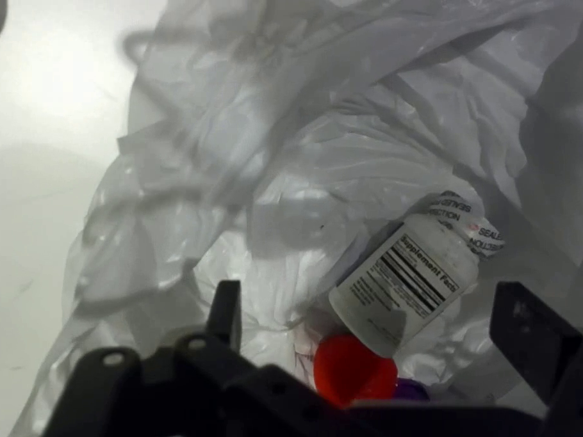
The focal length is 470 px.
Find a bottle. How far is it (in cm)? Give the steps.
Pixel: (416, 274)
Edges: (353, 333), (476, 215)
Apparent size = sqrt((476 - 353)^2 + (333 - 215)^2) = 170 px
True size: about 8.2 cm
Depth = focal length * true size / apparent size = 470 * 8.2 / 170 = 22.7 cm
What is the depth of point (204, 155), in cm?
23.1
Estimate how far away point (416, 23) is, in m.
0.165
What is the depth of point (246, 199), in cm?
24.4
